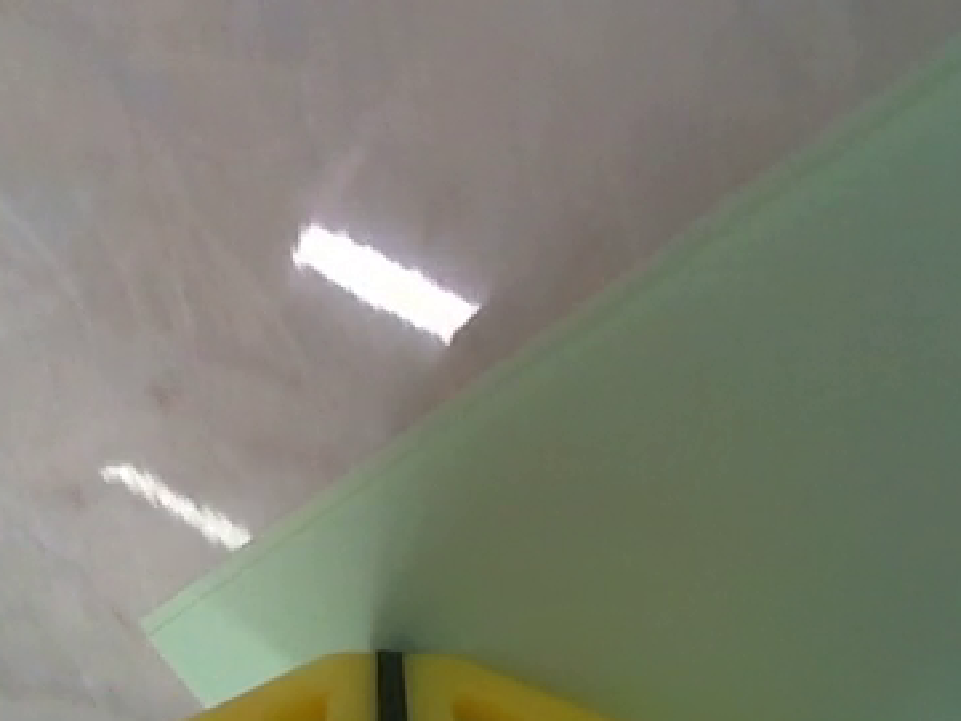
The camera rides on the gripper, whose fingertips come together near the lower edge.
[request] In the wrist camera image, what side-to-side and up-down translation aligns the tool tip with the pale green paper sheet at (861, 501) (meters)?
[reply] right: 0.030 and up: 0.032
